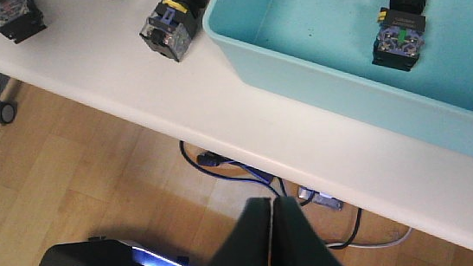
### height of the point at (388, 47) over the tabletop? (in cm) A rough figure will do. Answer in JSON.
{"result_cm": 3}

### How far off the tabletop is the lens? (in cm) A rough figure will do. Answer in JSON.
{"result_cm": 35}

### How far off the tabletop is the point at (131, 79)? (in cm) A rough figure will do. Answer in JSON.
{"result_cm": 0}

